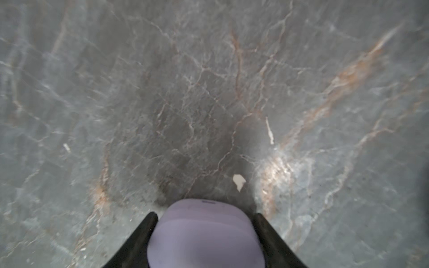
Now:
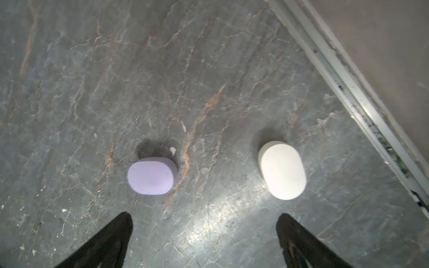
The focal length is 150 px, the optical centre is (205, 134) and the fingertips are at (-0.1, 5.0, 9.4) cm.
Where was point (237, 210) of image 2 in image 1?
out of view
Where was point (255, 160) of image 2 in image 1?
[422, 204]
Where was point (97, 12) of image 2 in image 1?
out of view
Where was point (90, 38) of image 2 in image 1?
out of view
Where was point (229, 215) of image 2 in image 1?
out of view
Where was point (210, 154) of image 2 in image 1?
[323, 190]
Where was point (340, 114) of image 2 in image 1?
out of view
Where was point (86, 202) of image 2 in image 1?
[62, 266]
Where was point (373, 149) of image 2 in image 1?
out of view
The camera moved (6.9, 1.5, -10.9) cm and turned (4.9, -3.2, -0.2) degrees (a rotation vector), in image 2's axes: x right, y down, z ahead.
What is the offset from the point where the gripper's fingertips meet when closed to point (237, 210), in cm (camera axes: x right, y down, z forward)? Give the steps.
In image 1: out of view, so can't triangulate
Depth by eye ≈ 19.8 cm
Right of the camera ≈ 4.2 cm
Down from the camera ≈ 9.4 cm
Offset = (right, down, depth) − fingertips = (4.2, 9.4, 19.8) − (-0.1, 5.0, 9.4) = (4.3, 4.4, 10.4) cm
If I closed now, would that point be between the fingertips? no
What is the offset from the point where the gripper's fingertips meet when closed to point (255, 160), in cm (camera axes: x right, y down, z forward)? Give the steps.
In image 1: (422, 204)
Lens distortion: small
With the camera's turn undone = (422, 204) rotated by (-4.9, 3.2, 0.2) degrees = (462, 229)
Shift in x = 462 − 255 = 207 px
Pixels from centre = 462 − 205 = 257 px
Depth = (focal length × move right − pixels from centre × move ahead) ÷ shift = (150 × 6.9 − 257 × (-10.9)) ÷ 207 = (1035 − (-2801.3)) ÷ 207 = 3836.3 ÷ 207 = 18.5 cm
Right of the camera ≈ 6.2 cm
Down from the camera ≈ 3.0 cm
Offset = (right, down, depth) − fingertips = (6.2, 3.0, 18.5) − (-0.1, 5.0, 9.4) = (6.3, -2.0, 9.1) cm
If I closed now, would that point be between the fingertips? no
